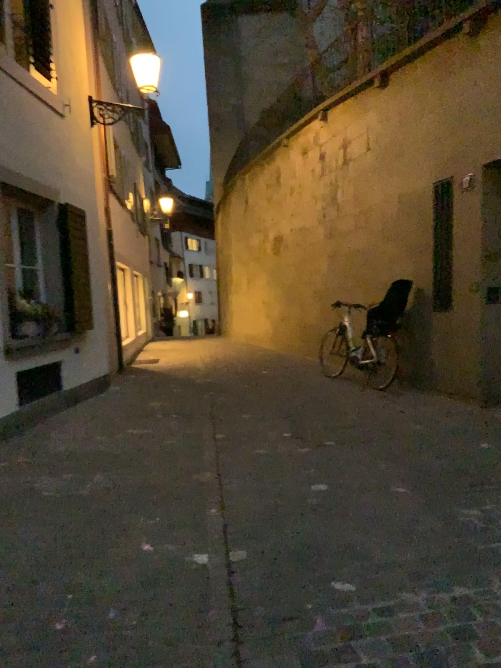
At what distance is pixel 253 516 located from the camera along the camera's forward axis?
128 inches

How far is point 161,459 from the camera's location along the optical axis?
432cm

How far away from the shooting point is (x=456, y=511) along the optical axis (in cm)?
308

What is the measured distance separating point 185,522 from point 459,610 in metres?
1.57

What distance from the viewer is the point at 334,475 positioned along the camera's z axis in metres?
3.84

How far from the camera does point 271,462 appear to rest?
14.0 feet

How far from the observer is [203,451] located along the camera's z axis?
455cm

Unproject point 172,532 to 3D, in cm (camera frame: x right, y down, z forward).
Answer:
(-43, 114, 308)

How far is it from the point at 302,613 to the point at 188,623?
0.46 metres

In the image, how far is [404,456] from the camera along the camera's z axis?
162 inches

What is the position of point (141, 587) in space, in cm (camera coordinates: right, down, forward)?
(-49, 118, 251)

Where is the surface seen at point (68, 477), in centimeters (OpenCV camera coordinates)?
(-127, 106, 389)

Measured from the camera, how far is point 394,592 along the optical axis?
235 cm

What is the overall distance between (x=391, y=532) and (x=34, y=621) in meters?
1.74

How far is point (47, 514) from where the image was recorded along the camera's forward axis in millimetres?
3301
